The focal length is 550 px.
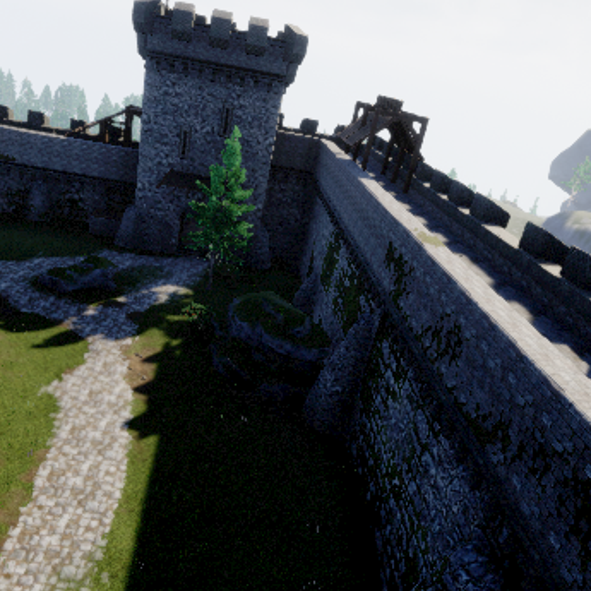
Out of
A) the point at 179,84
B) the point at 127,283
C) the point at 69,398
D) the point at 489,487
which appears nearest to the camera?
the point at 489,487

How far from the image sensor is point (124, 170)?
44839 mm

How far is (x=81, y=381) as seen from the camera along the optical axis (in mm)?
24716

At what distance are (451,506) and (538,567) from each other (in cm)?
448

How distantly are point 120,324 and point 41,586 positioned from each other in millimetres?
17499

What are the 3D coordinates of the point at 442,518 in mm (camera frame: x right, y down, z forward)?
(3948, 6021, 14605)

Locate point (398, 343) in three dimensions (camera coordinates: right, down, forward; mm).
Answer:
(3747, 1819, 20396)

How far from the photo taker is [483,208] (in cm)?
2416

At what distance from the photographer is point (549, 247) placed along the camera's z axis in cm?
1961

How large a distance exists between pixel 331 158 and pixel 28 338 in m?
22.5

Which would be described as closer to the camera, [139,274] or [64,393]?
[64,393]

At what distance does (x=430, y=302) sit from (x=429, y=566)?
295 inches

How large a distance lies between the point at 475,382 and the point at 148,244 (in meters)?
34.9

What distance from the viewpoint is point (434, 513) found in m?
15.1

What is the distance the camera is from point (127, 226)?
42925mm

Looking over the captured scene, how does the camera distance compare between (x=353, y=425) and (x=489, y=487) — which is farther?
(x=353, y=425)

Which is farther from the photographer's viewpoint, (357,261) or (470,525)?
(357,261)

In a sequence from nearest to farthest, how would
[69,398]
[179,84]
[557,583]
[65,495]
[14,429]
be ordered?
[557,583]
[65,495]
[14,429]
[69,398]
[179,84]

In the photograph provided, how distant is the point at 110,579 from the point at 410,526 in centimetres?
921

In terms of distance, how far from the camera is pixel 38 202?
146 ft

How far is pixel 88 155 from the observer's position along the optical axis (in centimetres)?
4415

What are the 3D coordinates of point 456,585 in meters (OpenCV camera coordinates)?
(3.53, 6.39, 11.84)

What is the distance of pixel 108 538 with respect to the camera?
55.2 ft
